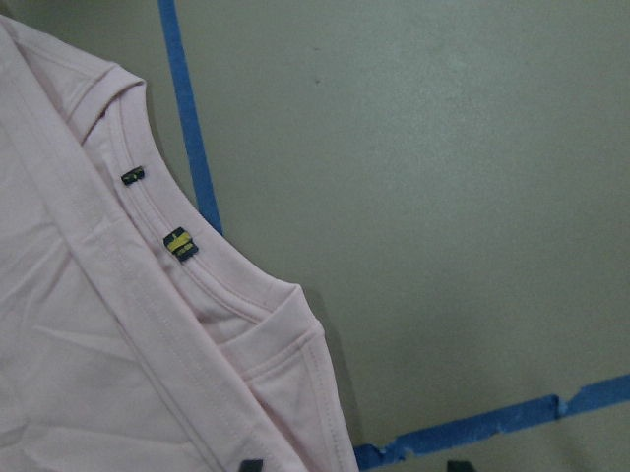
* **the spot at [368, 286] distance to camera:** 21 centimetres
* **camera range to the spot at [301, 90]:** 25 centimetres
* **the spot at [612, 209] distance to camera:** 21 centimetres
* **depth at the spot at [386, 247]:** 22 centimetres
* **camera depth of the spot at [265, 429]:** 20 centimetres
